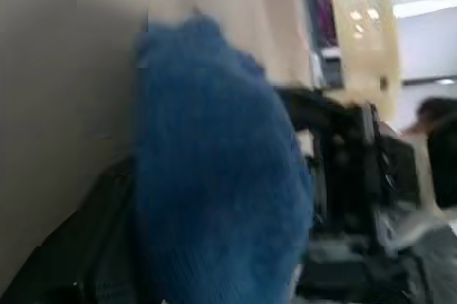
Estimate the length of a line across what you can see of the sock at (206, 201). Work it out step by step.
Actual span ≈ 3.3 cm
Edges: (133, 201), (310, 201)
Span in pixels = 310 - 133 = 177 px
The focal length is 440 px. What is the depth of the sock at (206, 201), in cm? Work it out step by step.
Depth = focal length * actual span / span in pixels = 440 * 3.3 / 177 = 8.2 cm
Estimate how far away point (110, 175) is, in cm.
7.5
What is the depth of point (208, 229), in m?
0.074
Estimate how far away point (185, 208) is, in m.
0.073
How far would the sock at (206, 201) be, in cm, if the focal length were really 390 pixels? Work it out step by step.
Depth = focal length * actual span / span in pixels = 390 * 3.3 / 177 = 7.3 cm
